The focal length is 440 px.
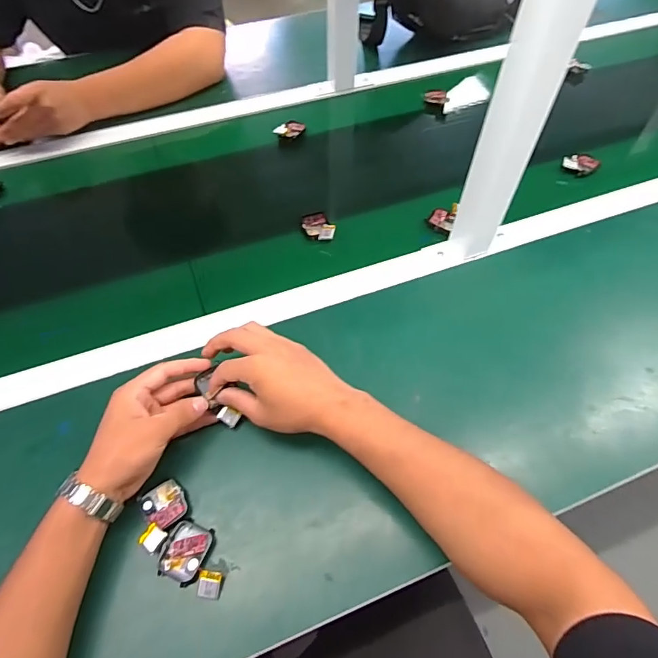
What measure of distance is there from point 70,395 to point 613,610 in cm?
53.3

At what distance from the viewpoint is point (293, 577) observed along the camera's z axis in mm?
379

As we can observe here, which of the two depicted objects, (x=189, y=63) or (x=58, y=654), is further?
(x=189, y=63)

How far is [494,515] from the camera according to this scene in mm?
341

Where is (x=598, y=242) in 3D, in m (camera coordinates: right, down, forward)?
(0.364, -0.117, 0.596)

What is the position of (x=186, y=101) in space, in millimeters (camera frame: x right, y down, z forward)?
(-262, -419, 812)

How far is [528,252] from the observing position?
575 mm

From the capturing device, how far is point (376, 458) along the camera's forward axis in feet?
1.212

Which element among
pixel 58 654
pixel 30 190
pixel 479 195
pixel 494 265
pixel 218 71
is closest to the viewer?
pixel 58 654

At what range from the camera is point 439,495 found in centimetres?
35.4

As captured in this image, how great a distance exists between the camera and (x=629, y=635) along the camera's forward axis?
0.969ft

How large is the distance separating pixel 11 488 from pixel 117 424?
16.8 cm

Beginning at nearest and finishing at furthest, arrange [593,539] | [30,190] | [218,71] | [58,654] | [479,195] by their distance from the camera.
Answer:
[58,654]
[479,195]
[30,190]
[218,71]
[593,539]

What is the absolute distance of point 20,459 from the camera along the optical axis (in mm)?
459

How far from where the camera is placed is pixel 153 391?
1.349 feet

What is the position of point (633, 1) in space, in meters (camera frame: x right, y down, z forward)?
(0.795, -0.855, 1.152)

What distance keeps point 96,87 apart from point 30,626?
27.83 inches

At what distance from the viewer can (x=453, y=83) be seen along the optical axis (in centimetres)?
91.3

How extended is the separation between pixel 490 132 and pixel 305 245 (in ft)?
0.858

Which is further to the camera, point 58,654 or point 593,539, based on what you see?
point 593,539

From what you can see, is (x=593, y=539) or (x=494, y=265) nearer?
(x=494, y=265)

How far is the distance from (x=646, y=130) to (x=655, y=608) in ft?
4.074

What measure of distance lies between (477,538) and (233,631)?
8.44 inches
